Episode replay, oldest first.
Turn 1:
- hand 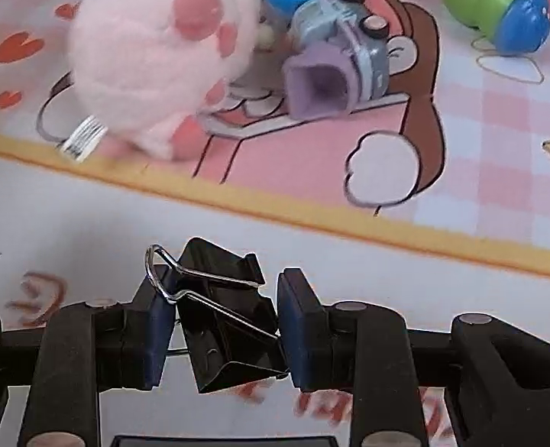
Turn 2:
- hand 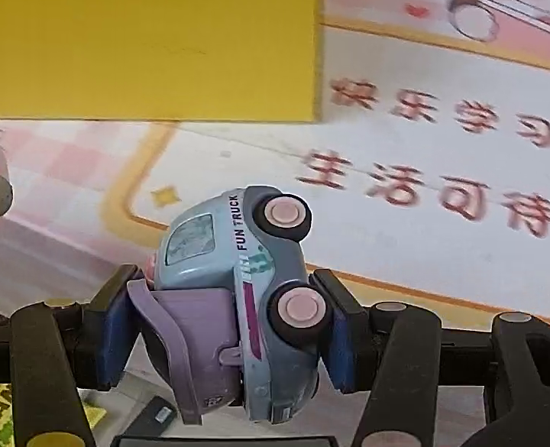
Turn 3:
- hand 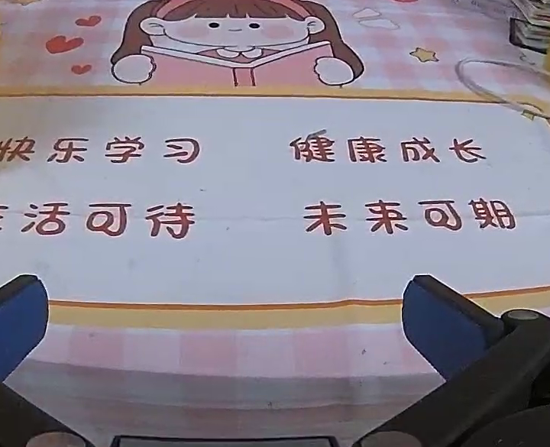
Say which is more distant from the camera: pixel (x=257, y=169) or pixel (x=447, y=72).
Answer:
Pixel (x=447, y=72).
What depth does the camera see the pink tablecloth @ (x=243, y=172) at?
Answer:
357 millimeters.
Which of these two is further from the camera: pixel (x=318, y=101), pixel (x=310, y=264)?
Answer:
Pixel (x=318, y=101).
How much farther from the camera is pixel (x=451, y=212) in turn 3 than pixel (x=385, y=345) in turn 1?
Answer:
257 millimeters.
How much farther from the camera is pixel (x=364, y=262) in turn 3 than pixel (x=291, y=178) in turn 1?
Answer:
58 millimeters.
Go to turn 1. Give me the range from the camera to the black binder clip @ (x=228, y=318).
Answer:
131 millimeters.
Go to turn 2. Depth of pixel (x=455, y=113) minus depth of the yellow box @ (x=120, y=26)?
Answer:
54 millimeters.
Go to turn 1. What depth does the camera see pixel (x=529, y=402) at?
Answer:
66 millimeters.
